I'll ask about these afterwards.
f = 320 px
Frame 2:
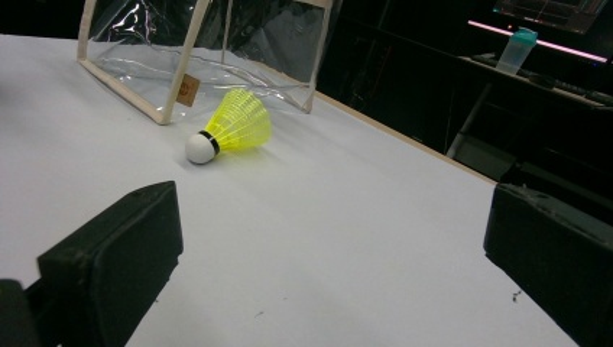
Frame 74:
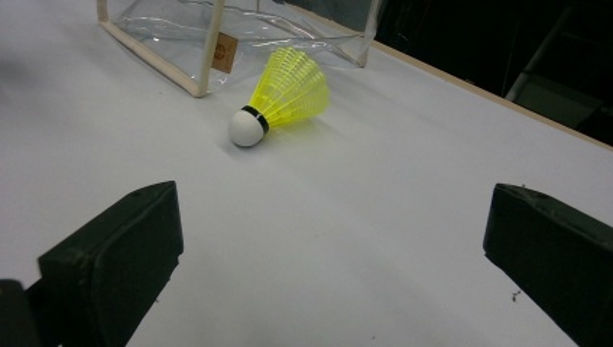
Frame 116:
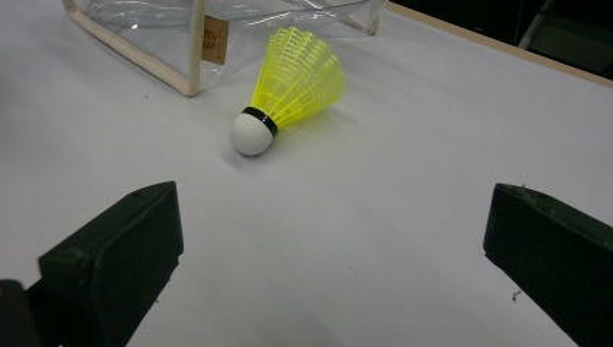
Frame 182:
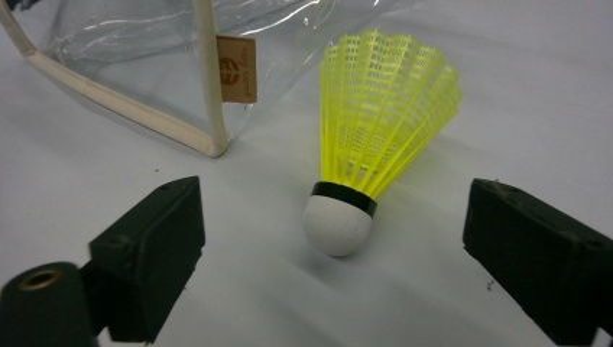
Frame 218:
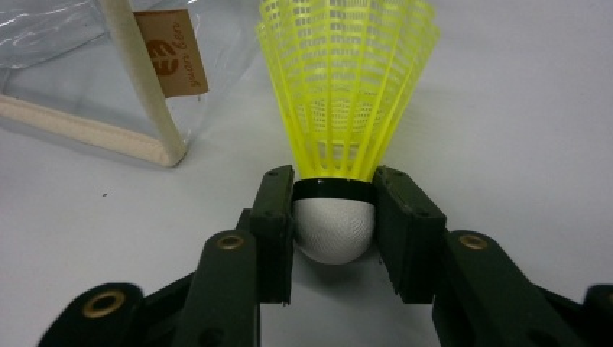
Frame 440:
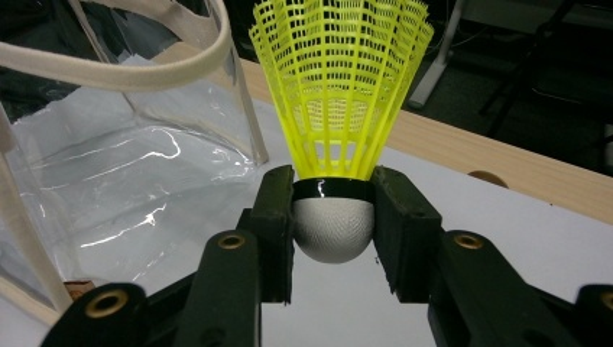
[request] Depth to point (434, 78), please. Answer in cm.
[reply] 144.8 cm
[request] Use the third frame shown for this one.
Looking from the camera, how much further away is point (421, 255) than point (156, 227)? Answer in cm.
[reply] 9.1 cm
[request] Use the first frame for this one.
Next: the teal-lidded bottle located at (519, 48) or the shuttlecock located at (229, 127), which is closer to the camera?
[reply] The shuttlecock
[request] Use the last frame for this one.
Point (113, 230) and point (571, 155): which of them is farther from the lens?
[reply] Point (571, 155)
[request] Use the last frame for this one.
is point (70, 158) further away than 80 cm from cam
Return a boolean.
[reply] False
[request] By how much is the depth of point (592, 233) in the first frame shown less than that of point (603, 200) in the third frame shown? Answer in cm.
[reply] 14.2 cm
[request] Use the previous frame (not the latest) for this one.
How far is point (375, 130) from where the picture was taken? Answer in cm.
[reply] 8.2 cm
